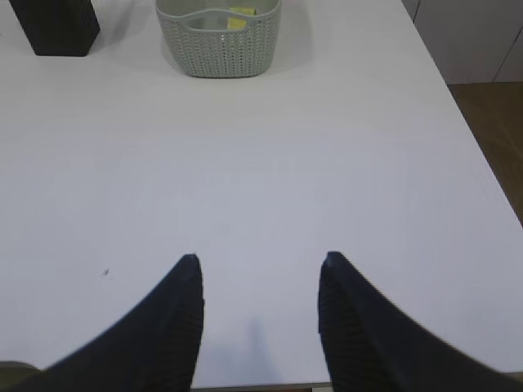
1. Next target the sage-green basket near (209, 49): what gripper-frame move gets the fingertips there, in centimetres? Use a full sentence.
Move 5.2 centimetres to the left, 1.7 centimetres up and 41.0 centimetres forward.
